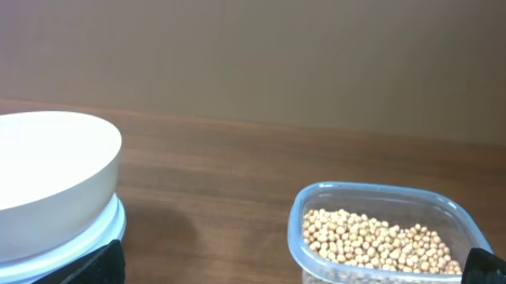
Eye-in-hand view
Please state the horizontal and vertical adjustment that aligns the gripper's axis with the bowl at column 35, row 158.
left 269 millimeters, then down 98 millimeters
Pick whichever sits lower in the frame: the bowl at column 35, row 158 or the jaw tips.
the jaw tips
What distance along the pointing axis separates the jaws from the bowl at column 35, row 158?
approximately 242 millimeters
